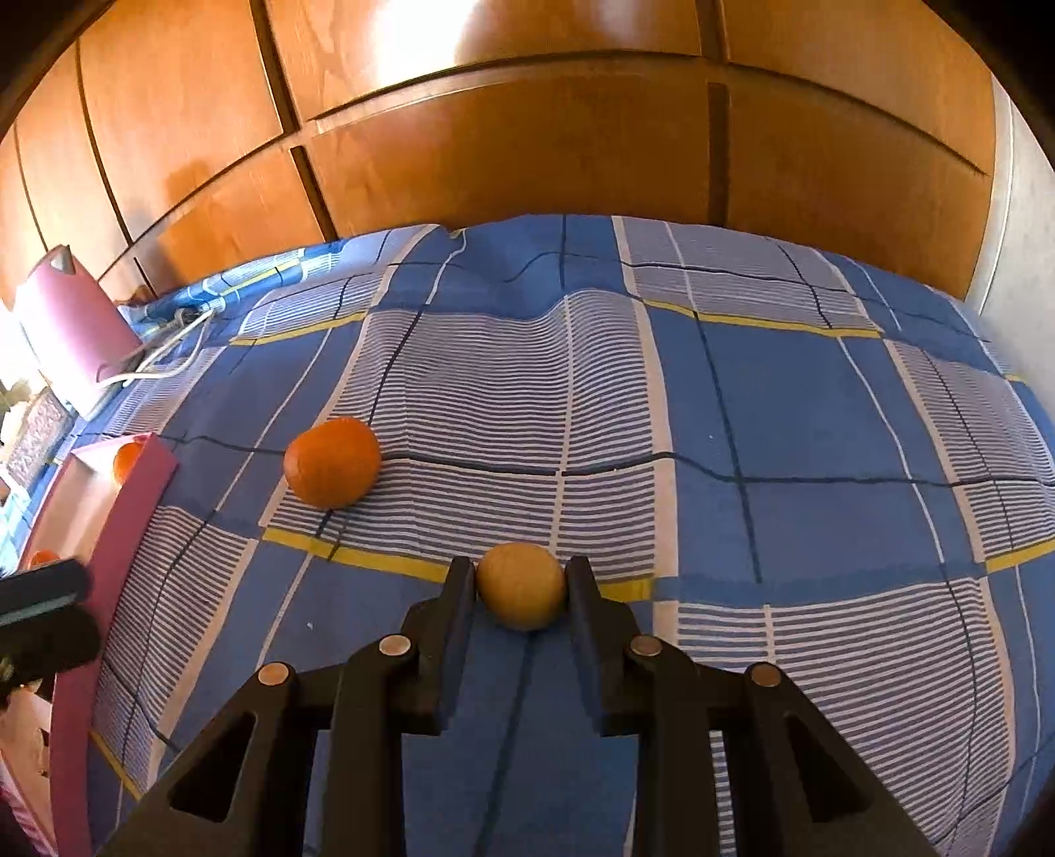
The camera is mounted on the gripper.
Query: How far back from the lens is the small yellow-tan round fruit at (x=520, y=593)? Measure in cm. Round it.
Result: 11 cm
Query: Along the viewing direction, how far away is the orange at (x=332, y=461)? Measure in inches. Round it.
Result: 6 in
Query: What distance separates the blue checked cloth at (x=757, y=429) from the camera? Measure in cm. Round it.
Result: 15 cm
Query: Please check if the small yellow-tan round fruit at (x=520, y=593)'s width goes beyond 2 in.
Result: no
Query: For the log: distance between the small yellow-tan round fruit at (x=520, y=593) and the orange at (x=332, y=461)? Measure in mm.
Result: 87 mm
